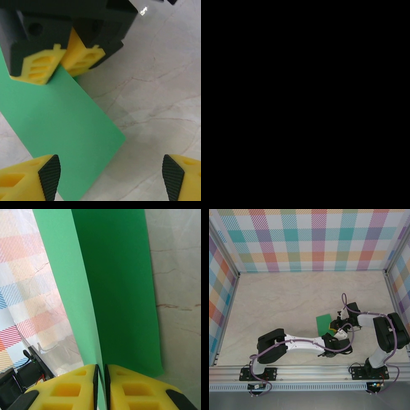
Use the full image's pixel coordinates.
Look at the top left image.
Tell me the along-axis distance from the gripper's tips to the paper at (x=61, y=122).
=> 1.6in ahead.
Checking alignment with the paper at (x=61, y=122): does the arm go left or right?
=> I'd say left.
